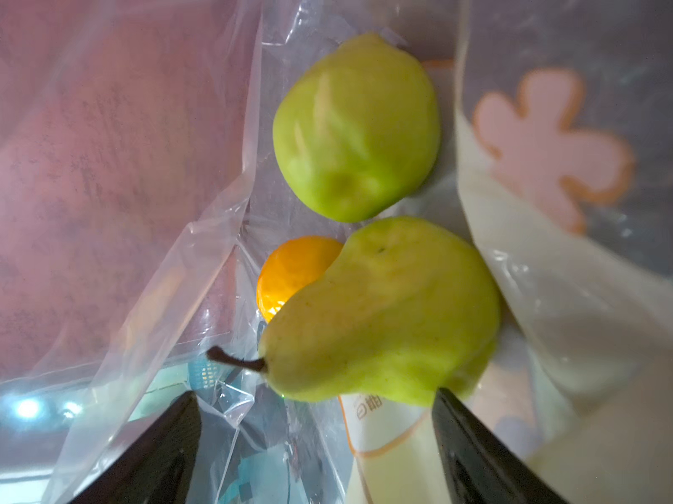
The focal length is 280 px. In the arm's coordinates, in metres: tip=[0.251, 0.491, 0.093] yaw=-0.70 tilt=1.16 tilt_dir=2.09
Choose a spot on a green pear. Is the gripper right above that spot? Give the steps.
Green pear: pixel (386, 313)
Where the gripper would land: (403, 379)
Error right in the image ~ -0.001 m
Error up in the image ~ 0.026 m
Image right, in the arm's axes = (cos(yaw), sin(yaw)) = (cos(-0.70), sin(-0.70)) = (0.765, -0.644)
Image up, in the arm's axes = (-sin(yaw), cos(yaw)) = (0.644, 0.765)
Move = error right * image right + error up * image up = -0.001 * (0.765, -0.644) + 0.026 * (0.644, 0.765) = (0.016, 0.021) m
Target = tip + move = (0.251, 0.491) + (0.016, 0.021) = (0.267, 0.512) m
Distance to move = sqrt(0.016**2 + 0.021**2) = 0.026 m
Lined up (within 0.02 m)? 0.026 >= 0.02, so no
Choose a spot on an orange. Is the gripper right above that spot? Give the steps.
Orange: pixel (293, 269)
Where the gripper would land: (403, 379)
Error right in the image ~ -0.078 m
Error up in the image ~ 0.027 m
Image right, in the arm's axes = (cos(yaw), sin(yaw)) = (cos(-0.70), sin(-0.70)) = (0.765, -0.644)
Image up, in the arm's axes = (-sin(yaw), cos(yaw)) = (0.644, 0.765)
Move = error right * image right + error up * image up = -0.078 * (0.765, -0.644) + 0.027 * (0.644, 0.765) = (-0.042, 0.071) m
Target = tip + move = (0.251, 0.491) + (-0.042, 0.071) = (0.209, 0.562) m
Distance to move = sqrt((-0.042)**2 + 0.071**2) = 0.082 m
Lined up (within 0.02 m)? 0.082 >= 0.02, so no
